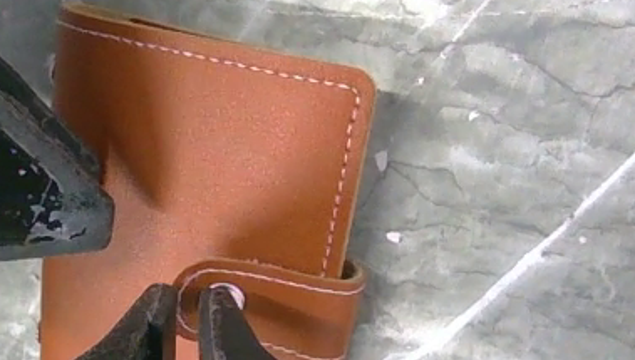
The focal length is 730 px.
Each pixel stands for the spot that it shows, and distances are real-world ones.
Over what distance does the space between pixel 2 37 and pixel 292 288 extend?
0.333 feet

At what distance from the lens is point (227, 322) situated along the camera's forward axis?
11.7cm

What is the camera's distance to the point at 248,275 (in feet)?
0.506

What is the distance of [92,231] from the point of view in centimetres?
14.5

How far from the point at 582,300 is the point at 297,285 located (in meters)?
0.059

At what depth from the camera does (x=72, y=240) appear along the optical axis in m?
0.144

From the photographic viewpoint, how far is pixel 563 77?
148 mm

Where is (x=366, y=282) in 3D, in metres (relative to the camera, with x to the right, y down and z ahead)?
(0.010, 0.022, 0.161)

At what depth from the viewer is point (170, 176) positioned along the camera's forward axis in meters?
0.158

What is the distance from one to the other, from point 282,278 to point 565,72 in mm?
69

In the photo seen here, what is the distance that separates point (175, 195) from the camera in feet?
0.522

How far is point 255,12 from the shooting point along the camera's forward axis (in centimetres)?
16.2

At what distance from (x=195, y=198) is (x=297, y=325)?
3.5cm

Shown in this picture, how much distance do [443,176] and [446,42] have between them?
0.028 meters

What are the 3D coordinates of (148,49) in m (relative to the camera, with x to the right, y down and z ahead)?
(-0.036, -0.027, 0.151)

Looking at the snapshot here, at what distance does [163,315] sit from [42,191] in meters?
0.035

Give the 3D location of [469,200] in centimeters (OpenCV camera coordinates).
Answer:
(3.2, 0.4, 16.0)

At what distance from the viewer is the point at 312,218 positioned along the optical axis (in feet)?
0.497
